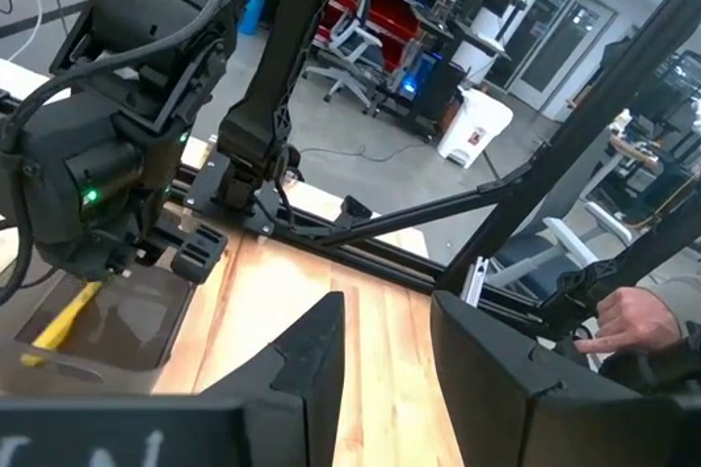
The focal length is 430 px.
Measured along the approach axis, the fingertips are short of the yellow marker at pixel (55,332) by 22.3 cm.
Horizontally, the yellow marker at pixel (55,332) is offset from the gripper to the left.
